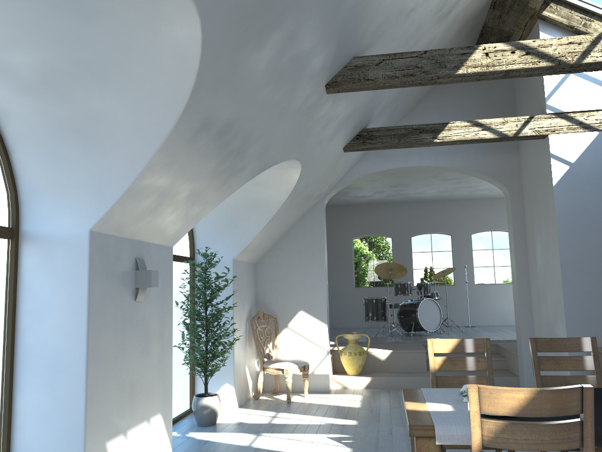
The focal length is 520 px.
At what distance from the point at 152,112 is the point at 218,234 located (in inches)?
137

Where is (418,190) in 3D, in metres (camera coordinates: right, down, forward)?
(2.50, -0.75, 11.10)

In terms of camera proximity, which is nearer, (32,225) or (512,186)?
(32,225)

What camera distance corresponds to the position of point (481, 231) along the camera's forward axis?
478 inches

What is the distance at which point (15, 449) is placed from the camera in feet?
10.6

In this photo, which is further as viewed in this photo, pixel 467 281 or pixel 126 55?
pixel 467 281

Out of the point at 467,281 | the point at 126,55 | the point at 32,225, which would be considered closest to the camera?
the point at 126,55

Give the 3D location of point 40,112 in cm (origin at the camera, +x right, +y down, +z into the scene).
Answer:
(-157, -69, 314)

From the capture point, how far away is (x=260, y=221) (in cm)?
635

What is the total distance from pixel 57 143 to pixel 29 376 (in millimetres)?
1464

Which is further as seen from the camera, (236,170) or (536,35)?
(536,35)

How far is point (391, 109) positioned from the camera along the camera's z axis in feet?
21.8

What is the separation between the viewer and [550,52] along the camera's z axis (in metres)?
4.12

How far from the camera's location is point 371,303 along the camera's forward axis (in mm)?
10057

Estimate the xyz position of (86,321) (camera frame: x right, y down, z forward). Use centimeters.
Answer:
(-134, 59, 324)

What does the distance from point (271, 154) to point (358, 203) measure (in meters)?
7.97

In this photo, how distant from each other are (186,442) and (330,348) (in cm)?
374

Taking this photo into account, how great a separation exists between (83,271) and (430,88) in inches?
221

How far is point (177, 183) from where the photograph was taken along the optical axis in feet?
12.2

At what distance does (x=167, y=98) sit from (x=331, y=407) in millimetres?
4517

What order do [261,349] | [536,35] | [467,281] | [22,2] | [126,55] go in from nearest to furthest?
1. [22,2]
2. [126,55]
3. [536,35]
4. [261,349]
5. [467,281]

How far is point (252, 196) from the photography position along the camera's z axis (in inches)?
244

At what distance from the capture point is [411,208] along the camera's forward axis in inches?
490
